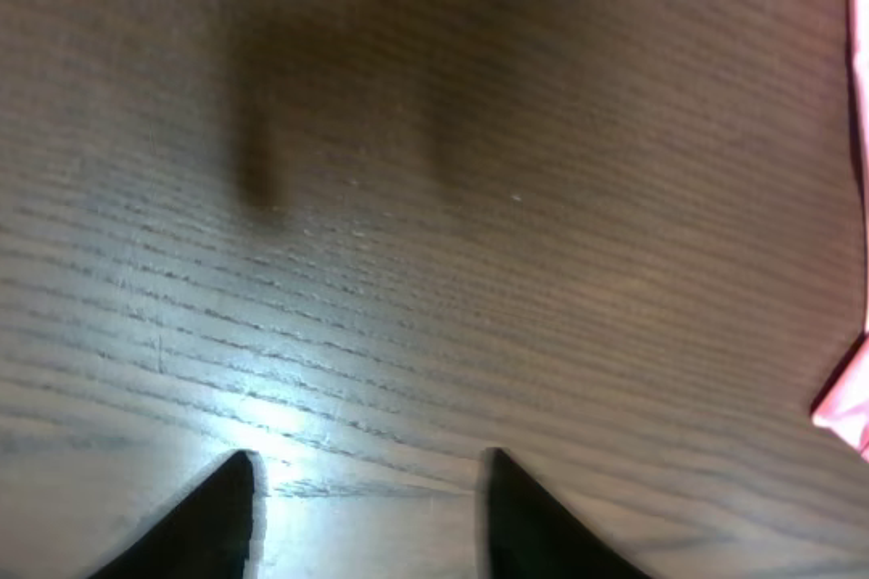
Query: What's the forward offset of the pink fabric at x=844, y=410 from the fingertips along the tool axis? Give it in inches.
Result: Estimated 3.1 inches.
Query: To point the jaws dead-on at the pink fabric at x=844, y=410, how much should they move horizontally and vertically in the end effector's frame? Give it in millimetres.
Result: Go 175 millimetres to the right and 49 millimetres down.
